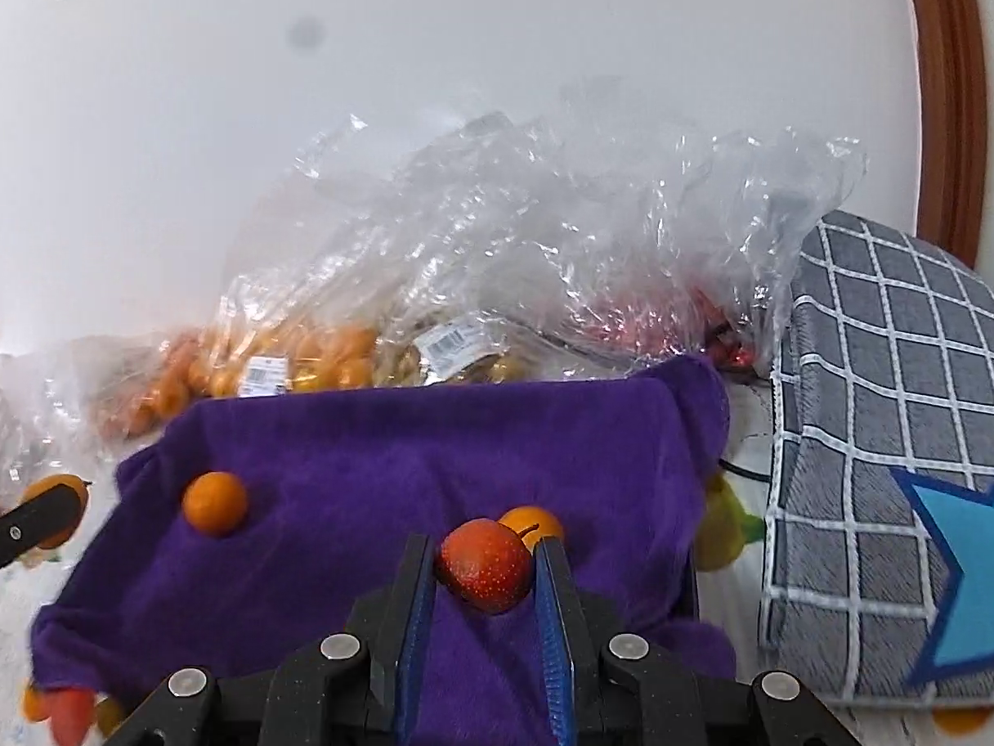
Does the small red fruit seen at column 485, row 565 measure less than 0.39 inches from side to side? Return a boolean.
False

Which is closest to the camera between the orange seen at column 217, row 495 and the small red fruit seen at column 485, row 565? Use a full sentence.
Weighing the orange seen at column 217, row 495 against the small red fruit seen at column 485, row 565 for camera distance, the nearer is the small red fruit.

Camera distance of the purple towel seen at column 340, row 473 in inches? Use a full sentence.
Relative to the camera, the purple towel seen at column 340, row 473 sits at a depth of 11.8 inches.

